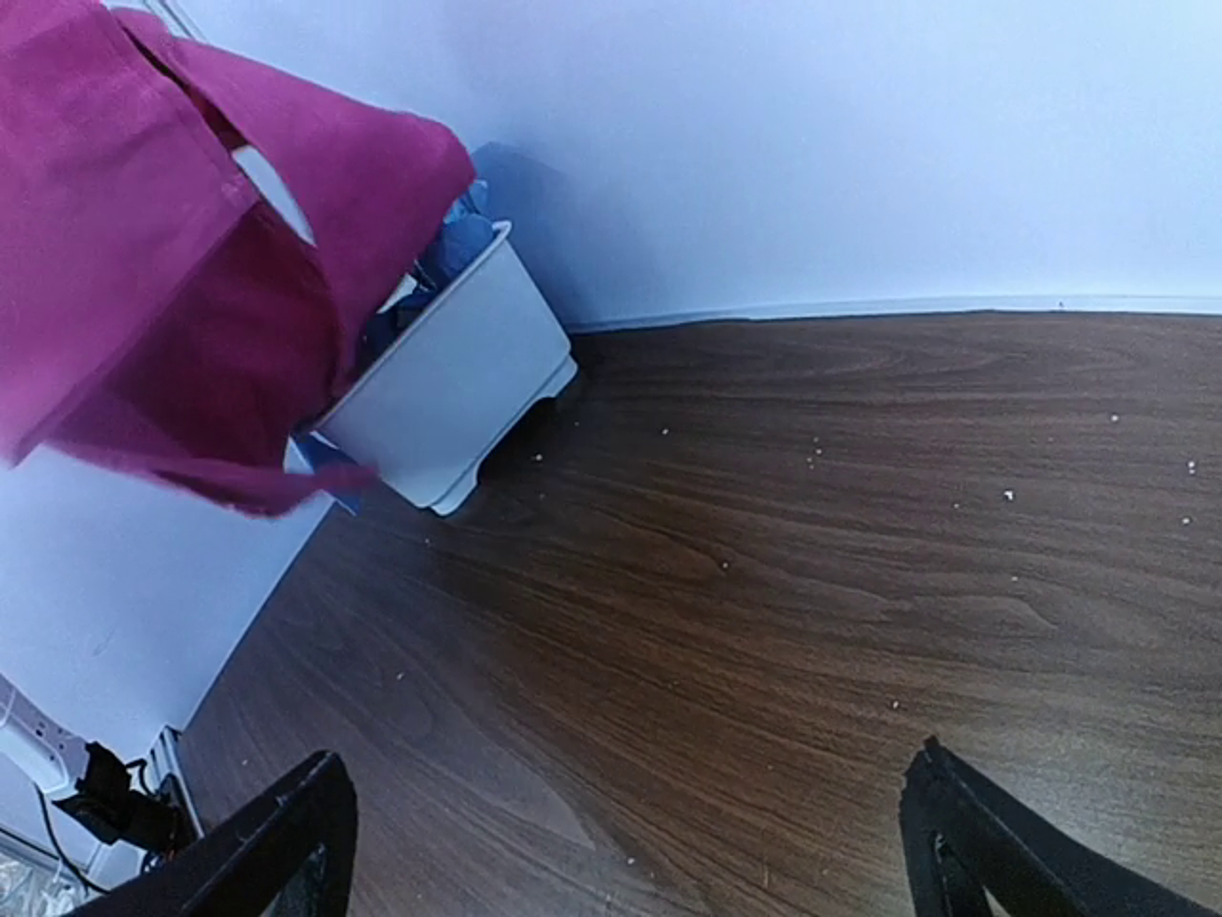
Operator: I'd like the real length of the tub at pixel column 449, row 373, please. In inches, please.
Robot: 9.0 inches
